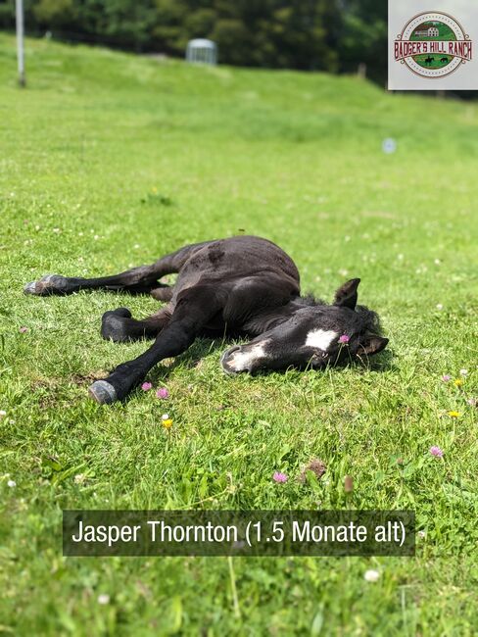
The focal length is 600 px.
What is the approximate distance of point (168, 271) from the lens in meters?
6.57

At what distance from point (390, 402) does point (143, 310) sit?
2.79 meters

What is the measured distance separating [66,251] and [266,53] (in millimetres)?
71466

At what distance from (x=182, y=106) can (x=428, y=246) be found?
21.6 metres

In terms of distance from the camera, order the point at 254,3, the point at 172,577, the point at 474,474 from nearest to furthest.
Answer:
1. the point at 172,577
2. the point at 474,474
3. the point at 254,3

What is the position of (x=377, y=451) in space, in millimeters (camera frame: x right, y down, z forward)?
(934, 894, 4016)

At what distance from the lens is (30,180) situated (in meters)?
8.59

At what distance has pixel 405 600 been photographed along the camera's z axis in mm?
2721

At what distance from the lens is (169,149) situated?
19703 mm

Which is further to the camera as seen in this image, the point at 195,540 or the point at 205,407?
the point at 205,407

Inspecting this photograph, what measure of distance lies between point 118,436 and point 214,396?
2.90 feet

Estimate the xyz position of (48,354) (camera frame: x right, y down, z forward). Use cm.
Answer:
(-147, 28, 460)

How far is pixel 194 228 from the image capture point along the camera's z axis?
34.1 ft

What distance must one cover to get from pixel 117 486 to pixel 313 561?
3.73ft

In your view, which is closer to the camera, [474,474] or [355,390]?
[474,474]

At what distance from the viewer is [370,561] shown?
295cm

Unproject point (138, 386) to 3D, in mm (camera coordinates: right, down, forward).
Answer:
(-727, 493, 4312)

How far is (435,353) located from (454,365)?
0.32m

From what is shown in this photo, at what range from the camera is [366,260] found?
10430 millimetres

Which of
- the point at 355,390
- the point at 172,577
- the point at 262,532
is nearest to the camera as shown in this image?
the point at 172,577

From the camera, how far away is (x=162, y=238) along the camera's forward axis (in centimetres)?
934

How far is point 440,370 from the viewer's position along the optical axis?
5.28m

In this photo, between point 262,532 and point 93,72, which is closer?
point 262,532
